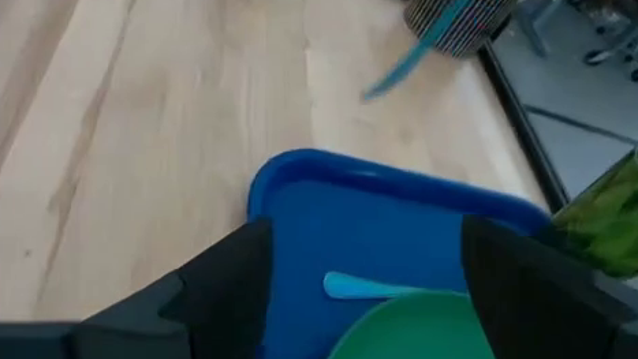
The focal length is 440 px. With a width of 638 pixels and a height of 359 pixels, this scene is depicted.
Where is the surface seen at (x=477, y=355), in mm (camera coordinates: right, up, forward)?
(119, -132, 337)

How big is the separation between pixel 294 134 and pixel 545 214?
0.270 m

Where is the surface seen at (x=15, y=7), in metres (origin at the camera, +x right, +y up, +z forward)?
(-0.256, 0.145, 0.364)

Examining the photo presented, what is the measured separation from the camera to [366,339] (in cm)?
29.3

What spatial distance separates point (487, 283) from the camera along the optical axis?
9.2 cm

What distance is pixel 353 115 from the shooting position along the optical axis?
18.09 inches

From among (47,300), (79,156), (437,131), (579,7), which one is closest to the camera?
(47,300)

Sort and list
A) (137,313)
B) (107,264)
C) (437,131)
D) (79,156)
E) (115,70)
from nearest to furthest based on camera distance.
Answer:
(137,313)
(107,264)
(79,156)
(115,70)
(437,131)

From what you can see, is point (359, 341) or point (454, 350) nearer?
point (359, 341)

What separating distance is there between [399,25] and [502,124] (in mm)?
197

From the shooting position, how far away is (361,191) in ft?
1.322

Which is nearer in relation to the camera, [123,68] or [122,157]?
[122,157]

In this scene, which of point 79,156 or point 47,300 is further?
point 79,156

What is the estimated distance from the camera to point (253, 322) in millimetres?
89

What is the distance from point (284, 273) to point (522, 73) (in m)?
2.421

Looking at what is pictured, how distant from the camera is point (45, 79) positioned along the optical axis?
0.336 m

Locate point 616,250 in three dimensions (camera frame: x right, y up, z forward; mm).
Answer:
(242, -57, 357)

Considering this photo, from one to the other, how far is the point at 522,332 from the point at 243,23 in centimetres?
45.6

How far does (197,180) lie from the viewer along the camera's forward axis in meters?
0.340

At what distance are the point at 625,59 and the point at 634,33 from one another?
389 mm

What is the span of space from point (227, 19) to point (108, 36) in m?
0.127

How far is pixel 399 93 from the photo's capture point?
517 millimetres

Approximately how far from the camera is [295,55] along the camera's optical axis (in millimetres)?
479
